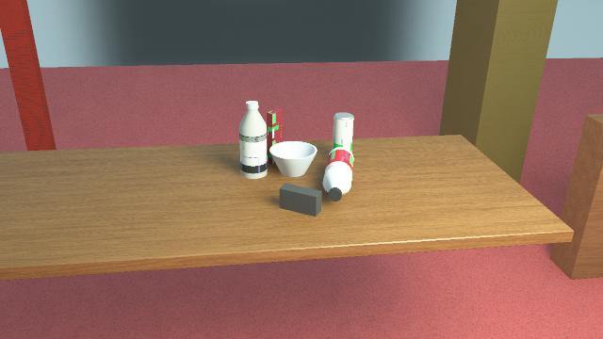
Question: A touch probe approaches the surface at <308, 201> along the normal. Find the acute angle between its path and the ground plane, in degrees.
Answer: Approximately 1°

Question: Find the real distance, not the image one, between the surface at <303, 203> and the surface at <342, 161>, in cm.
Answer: Approximately 17.7 cm

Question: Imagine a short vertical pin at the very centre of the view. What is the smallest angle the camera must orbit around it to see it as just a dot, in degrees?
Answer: Approximately 65°

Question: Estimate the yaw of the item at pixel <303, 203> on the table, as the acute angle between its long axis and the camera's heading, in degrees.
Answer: Approximately 65°

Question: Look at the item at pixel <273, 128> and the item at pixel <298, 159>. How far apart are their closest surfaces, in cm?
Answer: Approximately 1.1 cm

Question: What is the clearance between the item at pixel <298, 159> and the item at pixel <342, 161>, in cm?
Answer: Approximately 3.4 cm

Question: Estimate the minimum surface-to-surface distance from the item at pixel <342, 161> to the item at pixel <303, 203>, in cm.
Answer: Approximately 1.9 cm

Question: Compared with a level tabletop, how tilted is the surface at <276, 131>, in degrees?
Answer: Approximately 90°

